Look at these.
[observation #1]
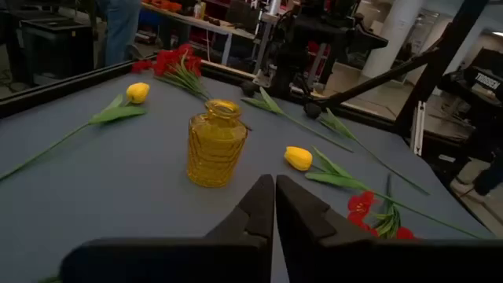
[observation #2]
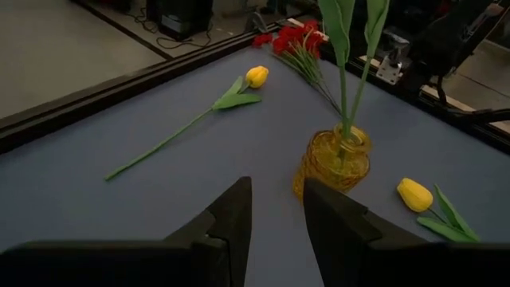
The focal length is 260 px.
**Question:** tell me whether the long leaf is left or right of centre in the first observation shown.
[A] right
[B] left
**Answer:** B

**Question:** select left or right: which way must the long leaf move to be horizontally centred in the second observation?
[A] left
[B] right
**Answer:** A

